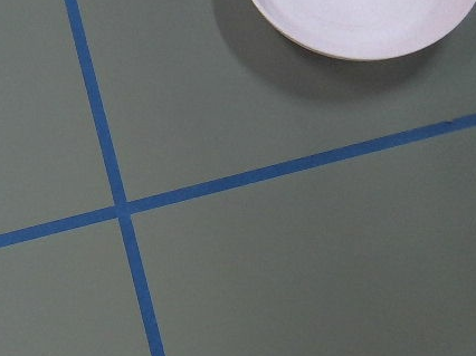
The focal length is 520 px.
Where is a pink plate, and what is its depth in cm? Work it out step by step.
Pixel: (363, 9)
Edge pixels: (259, 9), (470, 9)
Span in pixels = 470 - 259 = 211 px
Actual span ≈ 16.0 cm
Depth = focal length * actual span / span in pixels = 520 * 16.0 / 211 = 39.4 cm
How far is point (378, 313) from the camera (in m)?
0.389
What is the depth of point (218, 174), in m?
0.406
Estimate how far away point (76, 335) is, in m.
0.392
